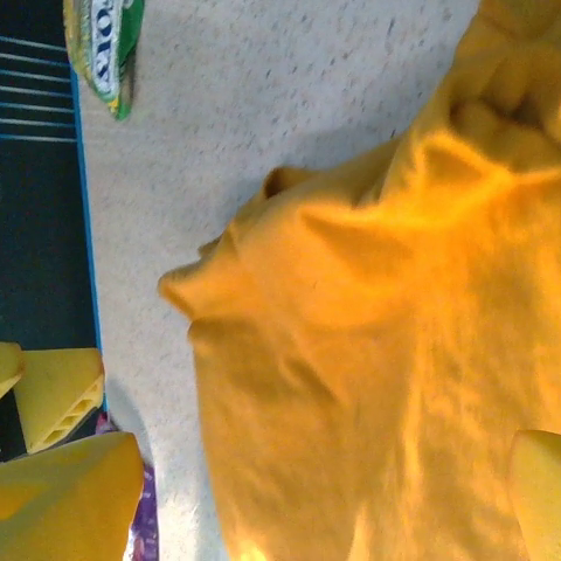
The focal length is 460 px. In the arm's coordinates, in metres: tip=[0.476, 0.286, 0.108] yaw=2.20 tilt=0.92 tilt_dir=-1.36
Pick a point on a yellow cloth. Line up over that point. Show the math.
Yellow cloth: at (457, 289)
Spot straight below the gripper: (494, 382)
Gap right in the image ≈ -0.014 m
Gap up in the image ≈ 0.026 m
Image right, in the arm's axes = (cos(yaw), sin(yaw)) = (cos(2.20), sin(2.20)) = (-0.589, 0.808)
Image up, in the arm's axes = (-sin(yaw), cos(yaw)) = (-0.808, -0.589)
Move = gap right * image right + gap up * image up = -0.014 * (-0.589, 0.808) + 0.026 * (-0.808, -0.589) = (-0.013, -0.027) m
Goal = tip + move = (0.476, 0.286) + (-0.013, -0.027) = (0.463, 0.259) m
Length of the move = sqrt((-0.013)^2 + (-0.027)^2) = 0.030 m
Lined up already (within 0.02 m)? 0.030 >= 0.02, so no
